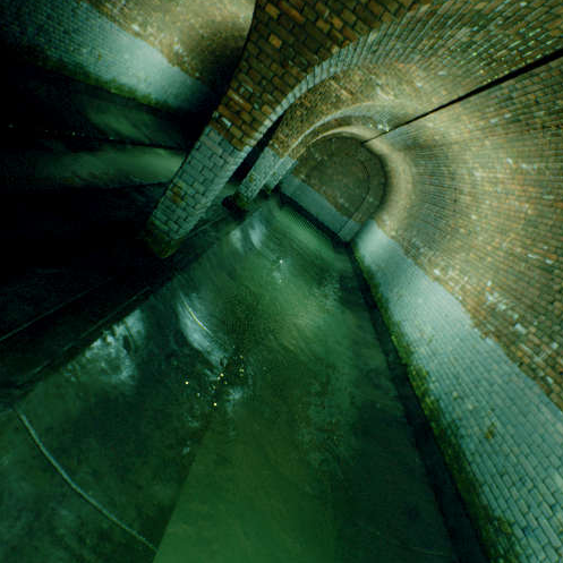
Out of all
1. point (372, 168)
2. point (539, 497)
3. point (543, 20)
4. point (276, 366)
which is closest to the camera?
point (543, 20)

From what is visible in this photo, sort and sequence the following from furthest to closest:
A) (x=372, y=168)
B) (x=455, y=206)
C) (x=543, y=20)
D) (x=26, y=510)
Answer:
(x=372, y=168) → (x=455, y=206) → (x=543, y=20) → (x=26, y=510)

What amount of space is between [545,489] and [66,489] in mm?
4326

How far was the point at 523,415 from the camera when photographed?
4.45 m

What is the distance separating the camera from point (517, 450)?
14.0ft

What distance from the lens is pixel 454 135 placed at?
264 inches

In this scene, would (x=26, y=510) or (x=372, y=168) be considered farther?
(x=372, y=168)

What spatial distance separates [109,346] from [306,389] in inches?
129

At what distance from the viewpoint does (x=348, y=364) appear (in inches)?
279

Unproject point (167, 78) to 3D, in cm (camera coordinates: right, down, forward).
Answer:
(-388, -691, 1194)

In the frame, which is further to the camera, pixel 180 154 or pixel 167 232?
pixel 180 154

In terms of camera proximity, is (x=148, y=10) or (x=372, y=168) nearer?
(x=148, y=10)

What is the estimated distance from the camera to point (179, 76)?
12.5 meters

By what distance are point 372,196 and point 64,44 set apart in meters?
14.0

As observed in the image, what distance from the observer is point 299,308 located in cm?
825

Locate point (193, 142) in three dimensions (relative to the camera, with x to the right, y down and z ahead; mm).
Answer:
(-3845, -6104, 15483)

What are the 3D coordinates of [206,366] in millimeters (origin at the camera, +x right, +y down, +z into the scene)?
(-862, 968, 4292)

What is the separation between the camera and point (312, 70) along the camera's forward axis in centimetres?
341

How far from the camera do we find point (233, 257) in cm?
727

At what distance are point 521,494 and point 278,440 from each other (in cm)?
264

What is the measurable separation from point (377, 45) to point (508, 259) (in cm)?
443

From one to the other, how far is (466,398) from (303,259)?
747 centimetres

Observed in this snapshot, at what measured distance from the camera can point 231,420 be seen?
409 centimetres
